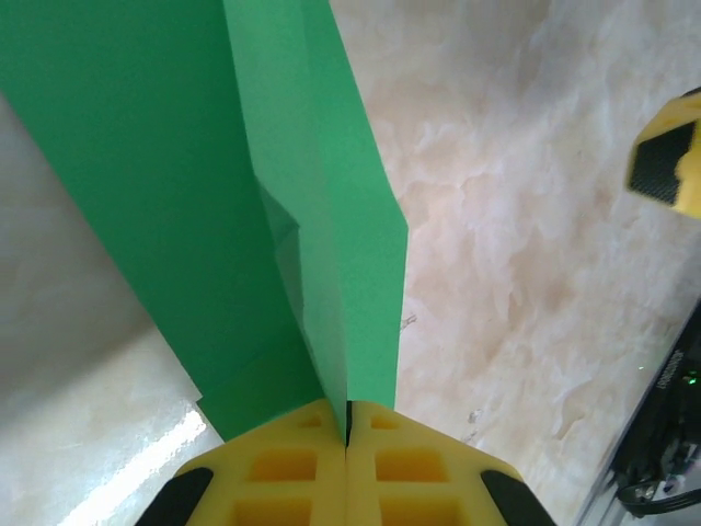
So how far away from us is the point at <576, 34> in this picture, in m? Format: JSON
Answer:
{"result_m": 0.220}
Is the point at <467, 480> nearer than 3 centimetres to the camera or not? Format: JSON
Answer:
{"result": false}
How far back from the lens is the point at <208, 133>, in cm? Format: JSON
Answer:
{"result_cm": 11.6}
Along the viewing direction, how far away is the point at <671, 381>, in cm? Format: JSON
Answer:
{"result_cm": 33.9}
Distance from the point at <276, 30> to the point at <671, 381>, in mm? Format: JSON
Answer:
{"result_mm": 389}
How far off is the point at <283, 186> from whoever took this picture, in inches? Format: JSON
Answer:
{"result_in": 5.1}
